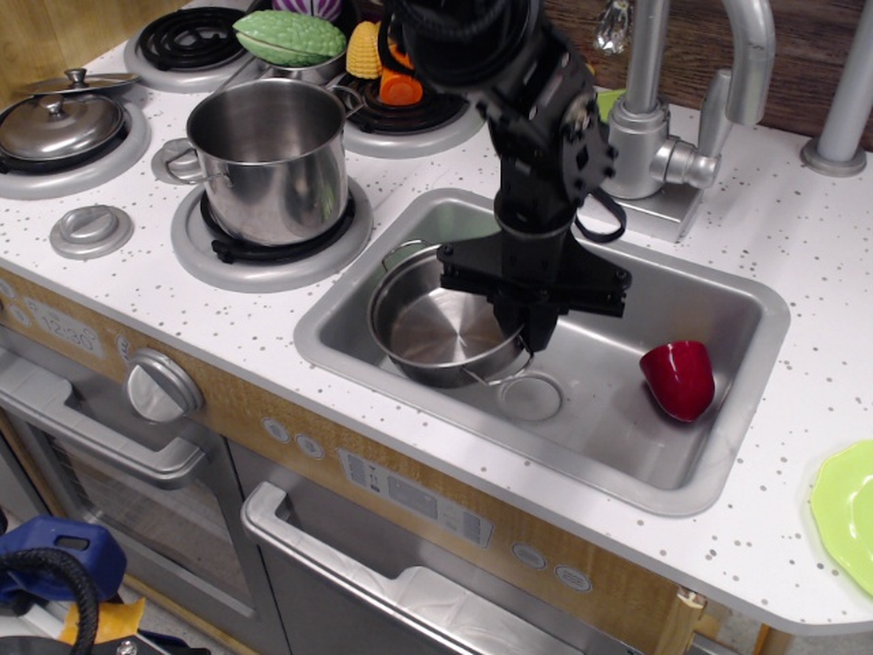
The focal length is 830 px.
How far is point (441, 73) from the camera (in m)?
0.278
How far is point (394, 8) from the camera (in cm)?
25.3
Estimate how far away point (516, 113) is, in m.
0.309
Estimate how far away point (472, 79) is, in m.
0.275
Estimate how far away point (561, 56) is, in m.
0.310
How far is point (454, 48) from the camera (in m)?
0.268
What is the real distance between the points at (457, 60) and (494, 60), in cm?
1.2
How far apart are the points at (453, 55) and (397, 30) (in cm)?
3.9
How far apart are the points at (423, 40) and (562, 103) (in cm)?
7.5
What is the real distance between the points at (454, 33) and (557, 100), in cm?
8.3
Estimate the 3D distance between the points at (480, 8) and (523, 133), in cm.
8.5
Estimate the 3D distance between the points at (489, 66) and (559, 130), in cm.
7.3
